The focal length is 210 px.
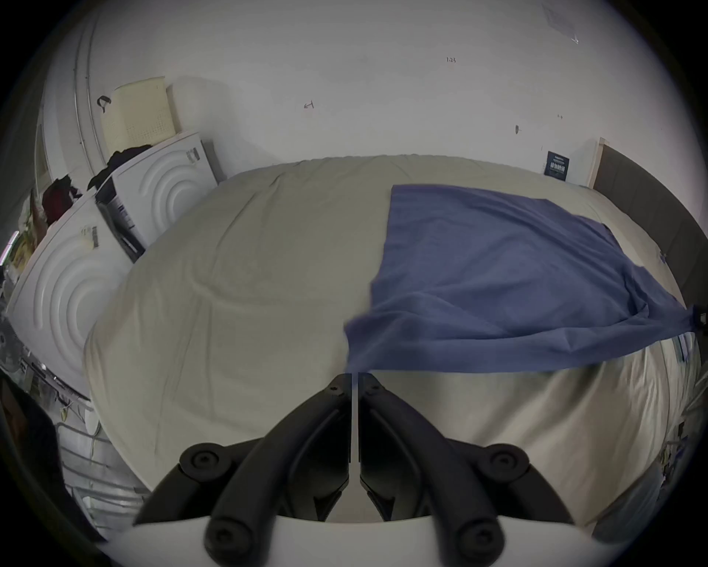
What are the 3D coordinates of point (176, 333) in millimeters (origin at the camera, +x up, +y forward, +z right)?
(-78, 247, -280)

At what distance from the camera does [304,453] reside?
0.164 ft

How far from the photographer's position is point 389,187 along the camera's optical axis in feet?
1.588

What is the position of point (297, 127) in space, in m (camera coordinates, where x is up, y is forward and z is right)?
(0.756, 0.802, -0.271)

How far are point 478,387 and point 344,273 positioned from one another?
0.714 feet

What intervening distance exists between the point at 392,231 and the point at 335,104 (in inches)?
32.14

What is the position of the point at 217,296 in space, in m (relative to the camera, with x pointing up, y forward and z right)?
(-0.019, 0.290, -0.220)

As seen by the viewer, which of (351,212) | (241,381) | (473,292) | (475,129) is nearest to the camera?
(241,381)

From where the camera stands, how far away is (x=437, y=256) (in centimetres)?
28.8

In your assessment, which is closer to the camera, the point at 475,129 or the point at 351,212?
the point at 351,212

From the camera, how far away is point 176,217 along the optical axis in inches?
27.59

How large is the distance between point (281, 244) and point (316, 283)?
12.7 centimetres

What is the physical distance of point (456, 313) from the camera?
0.714 feet

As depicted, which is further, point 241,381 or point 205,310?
point 205,310

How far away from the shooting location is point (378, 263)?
29.6 cm

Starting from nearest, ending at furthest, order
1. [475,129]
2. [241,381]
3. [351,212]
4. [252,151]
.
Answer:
[241,381], [351,212], [475,129], [252,151]

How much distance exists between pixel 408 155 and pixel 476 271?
27.21 inches

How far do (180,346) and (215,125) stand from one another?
1.238 meters

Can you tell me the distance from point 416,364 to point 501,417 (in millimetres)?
105

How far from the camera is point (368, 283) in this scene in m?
0.274

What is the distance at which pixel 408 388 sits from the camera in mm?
180

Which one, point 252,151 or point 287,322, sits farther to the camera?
point 252,151

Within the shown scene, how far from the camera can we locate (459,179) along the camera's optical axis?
20.04 inches
